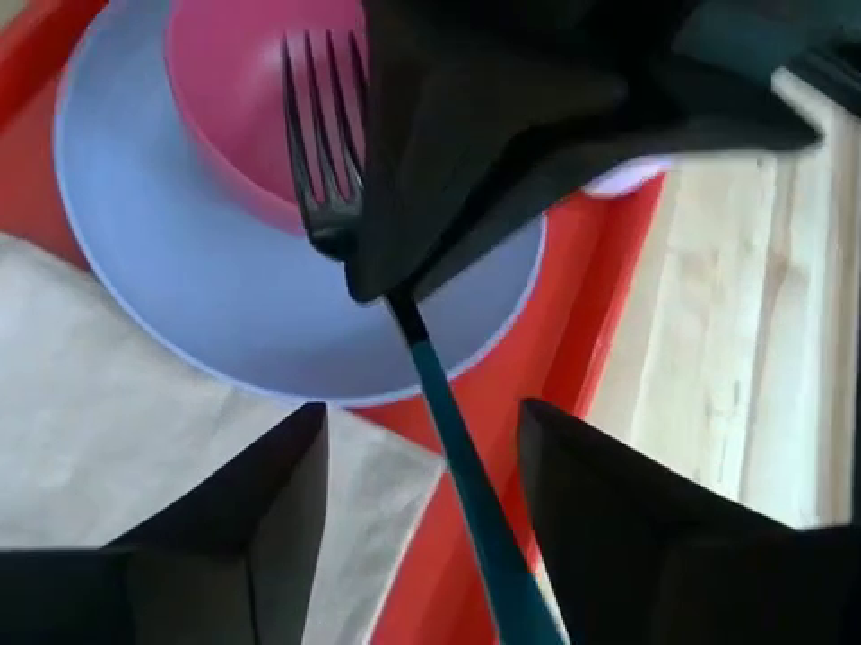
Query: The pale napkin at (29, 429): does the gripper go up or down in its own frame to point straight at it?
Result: Down
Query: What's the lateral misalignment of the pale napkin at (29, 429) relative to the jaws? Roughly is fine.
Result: Left: 6 inches
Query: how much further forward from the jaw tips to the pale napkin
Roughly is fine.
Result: 4 inches
